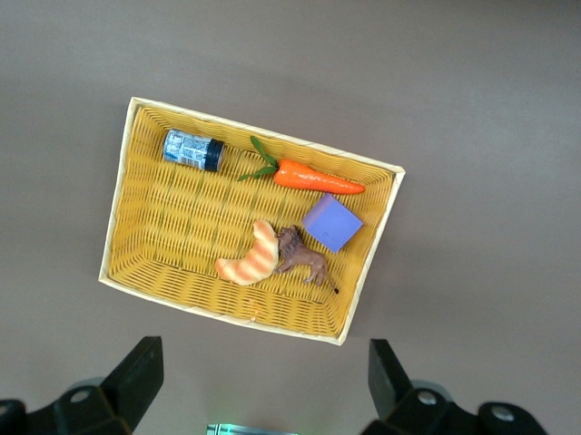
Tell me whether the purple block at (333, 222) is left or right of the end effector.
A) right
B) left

A)

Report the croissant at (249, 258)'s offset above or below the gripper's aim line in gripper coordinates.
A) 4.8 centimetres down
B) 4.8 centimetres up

A)

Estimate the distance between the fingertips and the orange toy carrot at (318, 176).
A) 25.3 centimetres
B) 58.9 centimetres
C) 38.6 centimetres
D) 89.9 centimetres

C)

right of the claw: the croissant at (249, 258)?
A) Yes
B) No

B)

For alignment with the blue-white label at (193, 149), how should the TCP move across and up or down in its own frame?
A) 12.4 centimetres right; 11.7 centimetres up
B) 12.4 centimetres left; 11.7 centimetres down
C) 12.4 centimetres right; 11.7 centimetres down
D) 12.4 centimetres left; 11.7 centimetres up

D)

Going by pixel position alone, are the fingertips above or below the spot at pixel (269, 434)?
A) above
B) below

A)

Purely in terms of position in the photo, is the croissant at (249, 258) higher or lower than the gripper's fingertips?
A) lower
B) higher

B)

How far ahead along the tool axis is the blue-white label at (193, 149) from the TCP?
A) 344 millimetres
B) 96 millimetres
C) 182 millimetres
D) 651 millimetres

A)

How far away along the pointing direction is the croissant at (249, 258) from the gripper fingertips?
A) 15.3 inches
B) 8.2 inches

A)

